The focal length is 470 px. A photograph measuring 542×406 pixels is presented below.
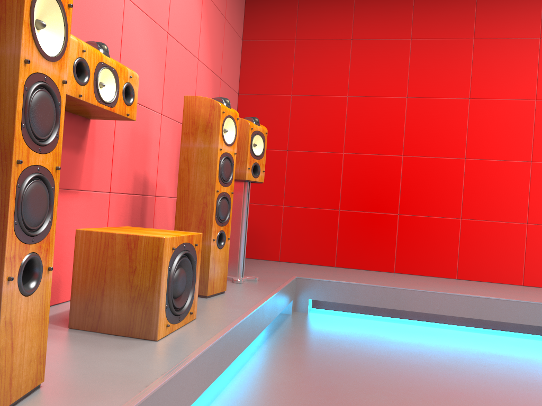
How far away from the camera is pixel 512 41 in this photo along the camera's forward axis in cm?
382

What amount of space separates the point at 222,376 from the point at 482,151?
115 inches

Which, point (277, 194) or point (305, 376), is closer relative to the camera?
point (305, 376)

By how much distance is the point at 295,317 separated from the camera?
317cm

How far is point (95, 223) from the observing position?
2.26 m

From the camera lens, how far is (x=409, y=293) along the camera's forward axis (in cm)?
319

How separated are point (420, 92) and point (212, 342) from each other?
3.10 metres

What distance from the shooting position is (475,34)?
3.88 meters

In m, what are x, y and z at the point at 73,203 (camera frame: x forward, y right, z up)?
(2.09, -0.88, 0.00)

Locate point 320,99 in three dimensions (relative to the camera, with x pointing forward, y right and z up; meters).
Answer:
(4.15, 0.44, 0.92)

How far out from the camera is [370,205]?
4.04 meters

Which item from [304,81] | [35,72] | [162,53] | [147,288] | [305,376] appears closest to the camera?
[35,72]

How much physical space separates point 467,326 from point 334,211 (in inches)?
55.3

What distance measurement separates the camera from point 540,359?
2.61 metres

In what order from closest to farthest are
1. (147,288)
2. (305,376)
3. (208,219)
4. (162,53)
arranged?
(147,288), (305,376), (208,219), (162,53)

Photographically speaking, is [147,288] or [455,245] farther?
[455,245]

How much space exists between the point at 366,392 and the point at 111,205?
1.50 metres

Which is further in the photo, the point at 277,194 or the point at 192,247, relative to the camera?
the point at 277,194

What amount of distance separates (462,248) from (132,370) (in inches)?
127

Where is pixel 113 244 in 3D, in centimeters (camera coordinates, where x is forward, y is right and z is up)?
(166, -56, -15)

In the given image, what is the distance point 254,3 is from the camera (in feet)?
14.1

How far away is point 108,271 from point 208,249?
2.54 feet

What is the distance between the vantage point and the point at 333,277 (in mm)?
3476
